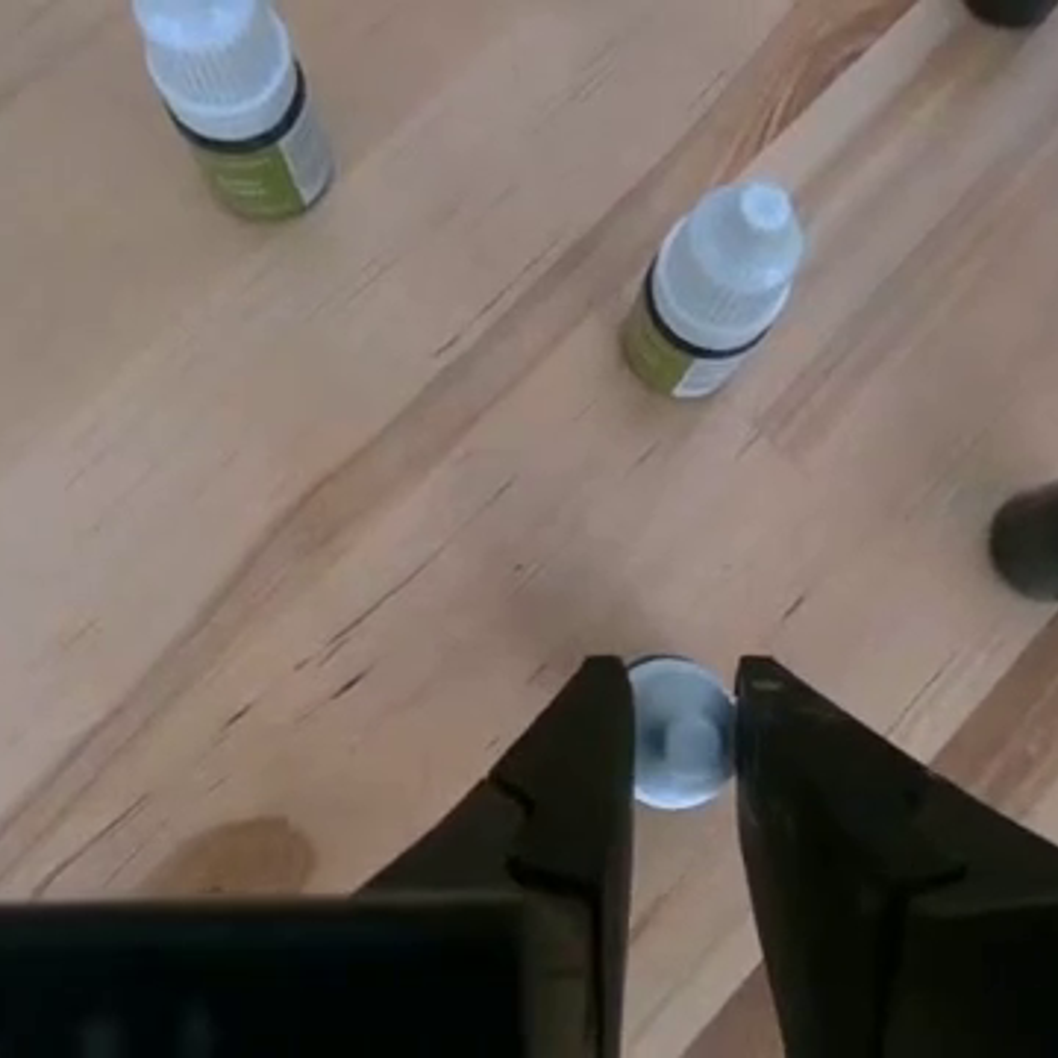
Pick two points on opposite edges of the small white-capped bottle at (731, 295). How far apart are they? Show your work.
Actual size ≈ 1.7 cm
Edges: (656, 257), (777, 318)
Apparent size = √((777 - 656)² + (318 - 257)²) = 136 px
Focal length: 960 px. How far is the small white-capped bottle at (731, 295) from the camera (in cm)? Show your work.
Distance = focal length · actual size / apparent size = 960 · 1.7 / 136 = 12.0 cm
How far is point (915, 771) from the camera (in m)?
0.08
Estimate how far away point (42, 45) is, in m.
0.15
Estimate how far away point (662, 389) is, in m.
0.15
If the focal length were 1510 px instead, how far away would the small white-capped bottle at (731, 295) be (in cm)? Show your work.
Distance = focal length · actual size / apparent size = 1510 · 1.7 / 136 = 18.9 cm
